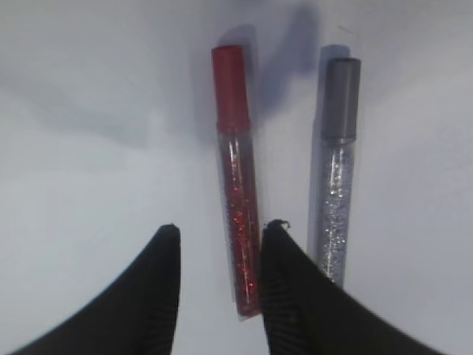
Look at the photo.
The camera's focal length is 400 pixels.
1. If I poke the silver-blue glue tube at (342, 79) on its left side, will it slide toward the centre of the photo?
no
2. Between the red glitter glue tube at (234, 131) and the silver-blue glue tube at (342, 79), which would min() with key set to pixel x return, the silver-blue glue tube at (342, 79) or the red glitter glue tube at (234, 131)?
the red glitter glue tube
